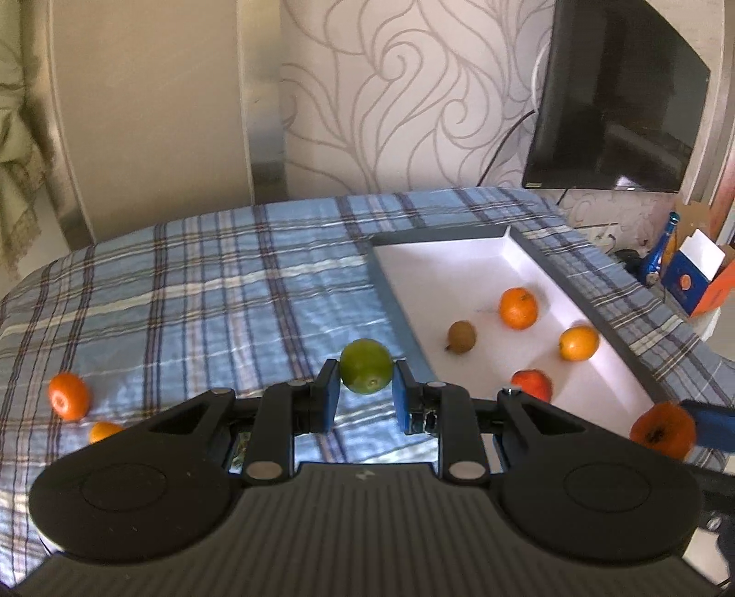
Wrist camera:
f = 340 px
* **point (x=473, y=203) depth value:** 47.5cm
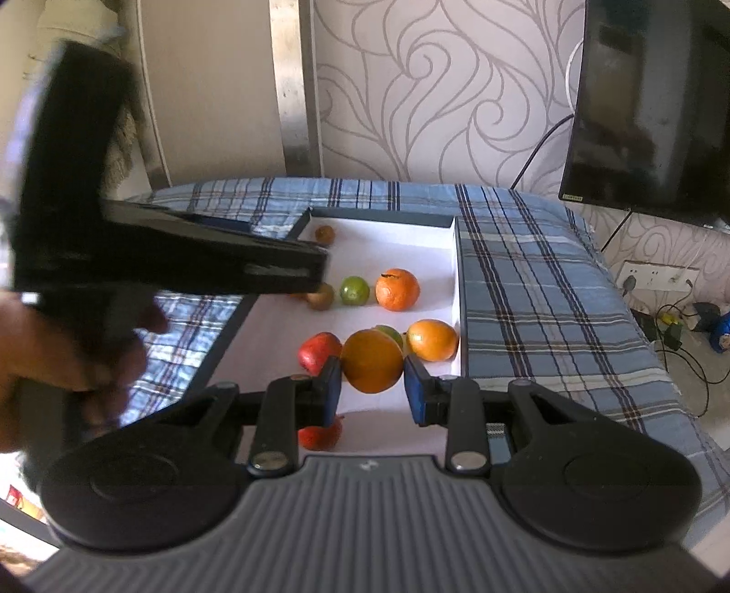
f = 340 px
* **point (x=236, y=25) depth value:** 41.8cm
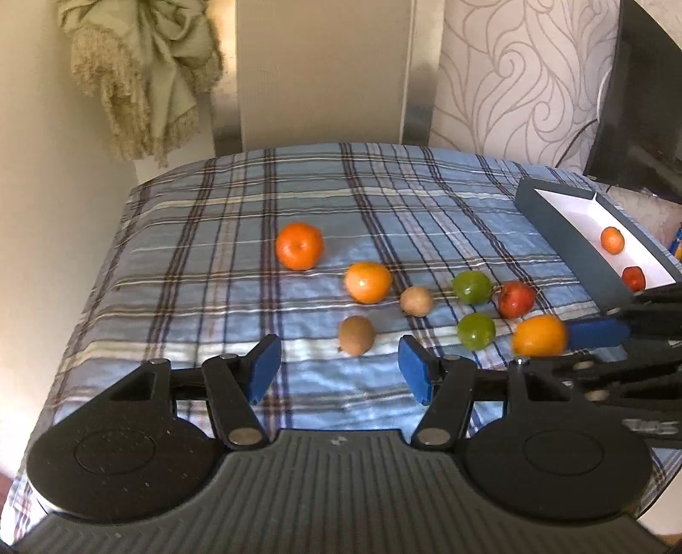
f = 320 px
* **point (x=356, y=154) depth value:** 42.3cm
